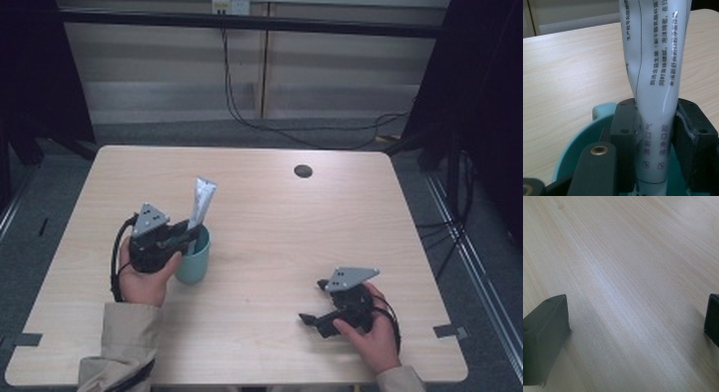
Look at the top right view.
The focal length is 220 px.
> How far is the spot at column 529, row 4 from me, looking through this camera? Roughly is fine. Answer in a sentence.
Looking through the camera, the spot at column 529, row 4 is about 1.32 meters away.
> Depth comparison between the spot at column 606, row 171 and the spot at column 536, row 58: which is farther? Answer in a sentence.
Of the two, the spot at column 606, row 171 and the spot at column 536, row 58, the farther is the spot at column 536, row 58.
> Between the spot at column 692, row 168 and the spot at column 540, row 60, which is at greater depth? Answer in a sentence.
Between the spot at column 692, row 168 and the spot at column 540, row 60, the object deeper in the scene is the spot at column 540, row 60.
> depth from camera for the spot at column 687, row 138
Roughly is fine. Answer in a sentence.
The distance from the camera to the spot at column 687, row 138 is 0.08 meters.
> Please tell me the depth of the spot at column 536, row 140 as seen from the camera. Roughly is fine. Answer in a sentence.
Along the camera's viewing axis, the spot at column 536, row 140 is 0.23 meters out.
